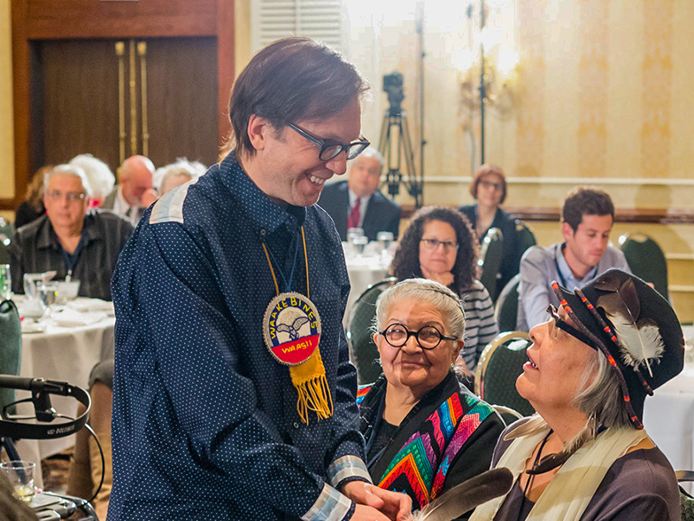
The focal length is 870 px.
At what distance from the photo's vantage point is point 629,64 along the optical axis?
7.43 meters

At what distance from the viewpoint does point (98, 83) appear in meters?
8.66

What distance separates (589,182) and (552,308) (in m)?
6.27

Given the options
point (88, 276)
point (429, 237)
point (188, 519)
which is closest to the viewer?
point (188, 519)

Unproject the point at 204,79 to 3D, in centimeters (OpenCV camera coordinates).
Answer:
(-136, -173, 838)

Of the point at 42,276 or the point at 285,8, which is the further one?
the point at 285,8

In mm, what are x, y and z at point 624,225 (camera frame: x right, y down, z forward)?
(2428, -306, 7455)

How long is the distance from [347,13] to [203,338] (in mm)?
6969

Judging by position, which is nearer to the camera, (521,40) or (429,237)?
(429,237)

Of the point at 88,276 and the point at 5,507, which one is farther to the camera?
the point at 88,276

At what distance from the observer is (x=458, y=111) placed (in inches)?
309

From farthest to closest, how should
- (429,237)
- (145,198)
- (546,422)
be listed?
(145,198) > (429,237) > (546,422)

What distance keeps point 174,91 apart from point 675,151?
15.4ft

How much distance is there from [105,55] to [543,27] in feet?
13.8

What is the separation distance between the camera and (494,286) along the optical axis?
5.20 m

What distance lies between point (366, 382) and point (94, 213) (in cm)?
234

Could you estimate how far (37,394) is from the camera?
2893mm

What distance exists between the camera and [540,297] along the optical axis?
3.64m

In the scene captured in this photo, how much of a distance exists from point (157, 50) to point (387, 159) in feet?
8.11

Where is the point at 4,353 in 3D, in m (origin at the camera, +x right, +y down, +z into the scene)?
(-1.23, 0.33, 3.20)

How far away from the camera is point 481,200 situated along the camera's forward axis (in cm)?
615

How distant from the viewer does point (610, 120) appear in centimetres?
752

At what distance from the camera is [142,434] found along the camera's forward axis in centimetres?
133
